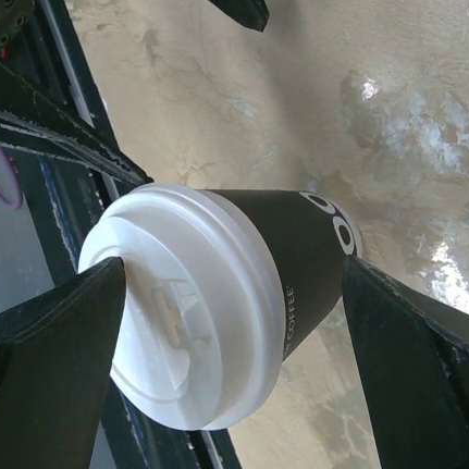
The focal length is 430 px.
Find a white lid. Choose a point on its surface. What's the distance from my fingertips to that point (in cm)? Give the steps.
Where the fingertips would meet: pixel (234, 266), depth ≈ 14.9 cm
White lid: pixel (199, 348), depth ≈ 13.1 cm
Forward = object depth - fingertip depth = 13.1 - 14.9 = -1.8 cm
Right of the fingertips ≈ -1.0 cm
Down from the fingertips ≈ 2.3 cm
Straight-line distance = √(forward² + right² + down²) = √((-1.8)² + (-1.0)² + 2.3²) = 3.1 cm
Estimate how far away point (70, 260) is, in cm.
39.0
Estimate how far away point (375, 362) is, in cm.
11.3
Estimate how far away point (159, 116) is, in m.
0.304
